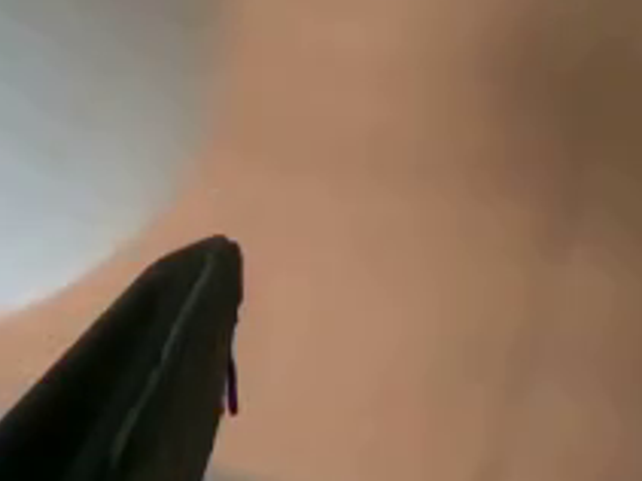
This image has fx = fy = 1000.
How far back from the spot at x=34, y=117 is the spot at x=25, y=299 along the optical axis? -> Approximately 0.057 metres.
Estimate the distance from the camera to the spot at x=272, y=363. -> Approximately 0.337 metres.
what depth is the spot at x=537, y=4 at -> Approximately 0.351 metres.
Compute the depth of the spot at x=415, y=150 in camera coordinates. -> Approximately 0.346 metres.
